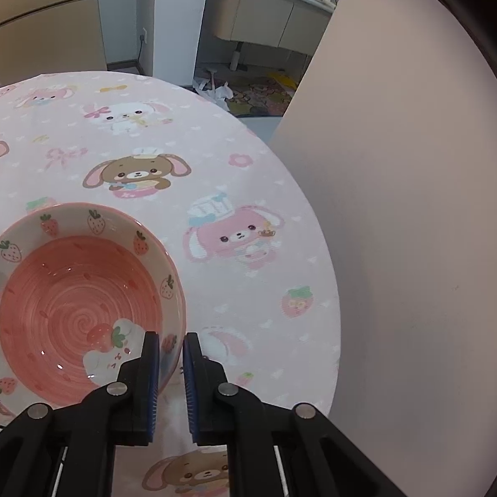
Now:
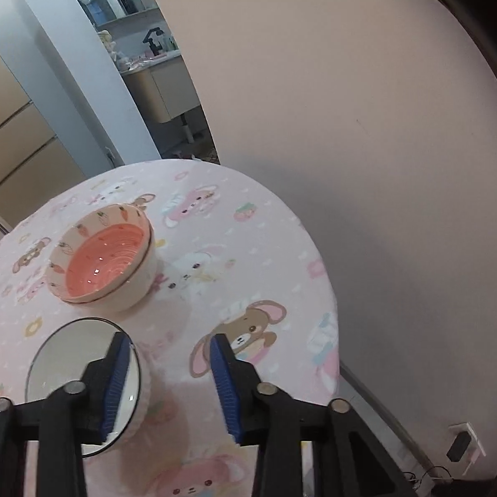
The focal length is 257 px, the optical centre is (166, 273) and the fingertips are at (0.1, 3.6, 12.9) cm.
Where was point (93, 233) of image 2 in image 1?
[66, 235]
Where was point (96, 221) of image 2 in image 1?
[79, 220]
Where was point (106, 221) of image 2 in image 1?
[98, 229]
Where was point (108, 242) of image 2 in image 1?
[88, 254]
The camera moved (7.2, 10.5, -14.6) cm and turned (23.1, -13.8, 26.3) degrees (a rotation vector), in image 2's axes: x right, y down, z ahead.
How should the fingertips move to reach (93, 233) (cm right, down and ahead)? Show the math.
In image 1: (66, 235)
Lens distortion: small
With the camera's turn undone = (66, 235) rotated by (-23.1, 13.8, -26.3) degrees = (145, 371)
Disparity in y = 371 - 233 = 138 px
Pixels from centre = 371 - 273 = 98 px
Depth = (focal length × move down - pixels from centre × move ahead) / disparity = (257 × 10.5 - 98 × (-14.6)) / 138 = (2698.5 - (-1430.8)) / 138 = 4129.3 / 138 = 29.9 cm
Right of the camera ≈ -8.8 cm
Down from the camera ≈ -4.8 cm
From the fingertips = (right, down, depth) - fingertips = (-8.8, -4.8, 29.9) - (0.1, 3.6, 12.9) = (-8.9, -8.4, 17.0) cm
Between the fingers? no
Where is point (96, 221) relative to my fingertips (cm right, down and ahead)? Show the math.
In image 1: (79, 220)
Lens distortion: small
With the camera's turn undone = (79, 220) rotated by (-23.1, 13.8, -26.3) degrees = (151, 351)
Disparity in y = 351 - 221 = 130 px
Pixels from centre = 351 - 273 = 78 px
Depth = (focal length × move down - pixels from centre × move ahead) / disparity = (257 × 10.5 - 78 × (-14.6)) / 130 = (2698.5 - (-1138.8)) / 130 = 3837.3 / 130 = 29.5 cm
Right of the camera ≈ -8.4 cm
Down from the camera ≈ -6.2 cm
From the fingertips = (right, down, depth) - fingertips = (-8.4, -6.2, 29.5) - (0.1, 3.6, 12.9) = (-8.5, -9.8, 16.6) cm
Between the fingers? no
